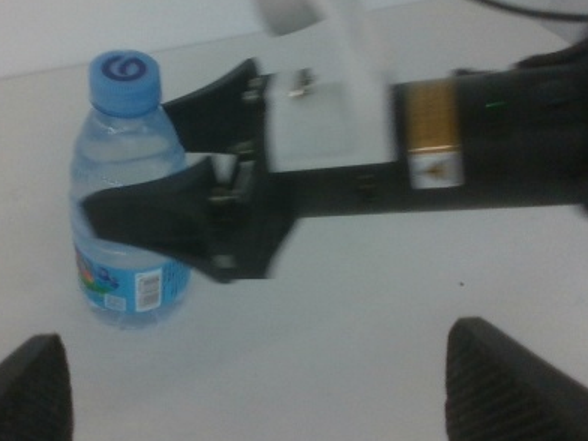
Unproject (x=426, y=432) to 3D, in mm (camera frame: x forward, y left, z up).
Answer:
(384, -72, -116)

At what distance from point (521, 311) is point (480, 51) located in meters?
0.391

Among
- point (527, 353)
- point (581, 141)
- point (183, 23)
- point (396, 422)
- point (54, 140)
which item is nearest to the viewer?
point (527, 353)

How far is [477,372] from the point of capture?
10.9 cm

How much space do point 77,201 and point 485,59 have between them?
0.549 metres

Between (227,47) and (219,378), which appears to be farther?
(227,47)

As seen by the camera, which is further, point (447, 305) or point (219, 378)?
point (447, 305)

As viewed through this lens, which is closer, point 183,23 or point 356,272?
point 356,272

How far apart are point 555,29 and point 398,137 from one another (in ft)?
2.295

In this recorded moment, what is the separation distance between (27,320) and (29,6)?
0.867 feet

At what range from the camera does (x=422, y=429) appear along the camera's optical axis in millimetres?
385

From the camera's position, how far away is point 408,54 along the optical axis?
73.6 centimetres

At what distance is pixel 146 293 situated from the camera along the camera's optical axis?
36.2cm

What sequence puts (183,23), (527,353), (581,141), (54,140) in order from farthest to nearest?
(183,23) > (54,140) > (581,141) > (527,353)

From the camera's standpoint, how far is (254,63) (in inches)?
13.04

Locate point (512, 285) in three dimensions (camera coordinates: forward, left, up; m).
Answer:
(0.483, -0.150, -0.045)

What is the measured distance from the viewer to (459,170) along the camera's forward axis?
271 mm

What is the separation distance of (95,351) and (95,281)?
2.21 inches

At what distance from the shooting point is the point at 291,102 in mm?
285

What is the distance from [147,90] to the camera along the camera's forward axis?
0.993 ft

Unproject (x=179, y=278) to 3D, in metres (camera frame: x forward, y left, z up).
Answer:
(0.370, 0.063, -0.032)

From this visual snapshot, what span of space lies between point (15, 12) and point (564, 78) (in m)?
0.425

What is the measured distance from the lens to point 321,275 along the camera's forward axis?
1.535 ft
